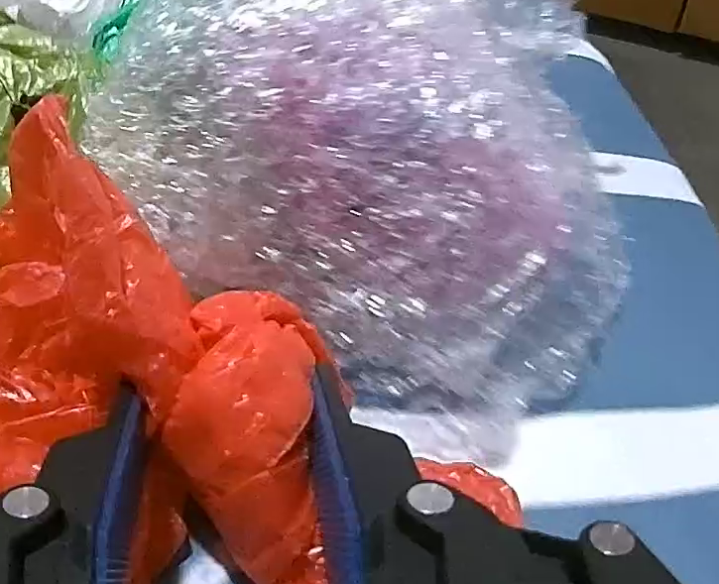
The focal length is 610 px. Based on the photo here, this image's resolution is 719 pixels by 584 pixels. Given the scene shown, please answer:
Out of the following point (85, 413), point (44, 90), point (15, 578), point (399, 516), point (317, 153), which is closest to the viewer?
point (15, 578)

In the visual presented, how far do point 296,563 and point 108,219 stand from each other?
7.4 cm

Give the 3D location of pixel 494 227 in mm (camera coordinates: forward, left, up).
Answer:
(153, -35, 16)

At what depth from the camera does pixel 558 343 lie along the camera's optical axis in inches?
6.98

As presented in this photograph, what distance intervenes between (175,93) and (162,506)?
0.096 m

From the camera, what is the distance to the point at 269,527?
4.07 inches

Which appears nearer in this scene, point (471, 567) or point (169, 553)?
point (471, 567)

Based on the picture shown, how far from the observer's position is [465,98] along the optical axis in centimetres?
15.5

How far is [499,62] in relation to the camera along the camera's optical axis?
0.166m

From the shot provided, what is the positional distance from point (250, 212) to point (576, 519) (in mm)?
114

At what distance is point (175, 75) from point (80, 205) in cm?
4.9

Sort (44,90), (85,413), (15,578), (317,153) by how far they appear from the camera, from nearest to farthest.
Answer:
(15,578) → (85,413) → (317,153) → (44,90)

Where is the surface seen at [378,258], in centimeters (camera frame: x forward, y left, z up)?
(14.8, -0.5, 0.8)

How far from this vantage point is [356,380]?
0.515ft

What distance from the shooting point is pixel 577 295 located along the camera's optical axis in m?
0.176

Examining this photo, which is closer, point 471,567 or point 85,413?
point 471,567

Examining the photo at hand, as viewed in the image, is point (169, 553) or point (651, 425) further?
point (651, 425)

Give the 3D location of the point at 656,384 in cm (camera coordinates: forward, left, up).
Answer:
(17.6, -9.5, -3.0)

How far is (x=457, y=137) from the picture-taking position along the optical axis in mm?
151

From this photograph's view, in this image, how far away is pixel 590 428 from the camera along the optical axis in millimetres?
162

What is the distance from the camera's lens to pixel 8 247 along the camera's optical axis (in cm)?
11.1
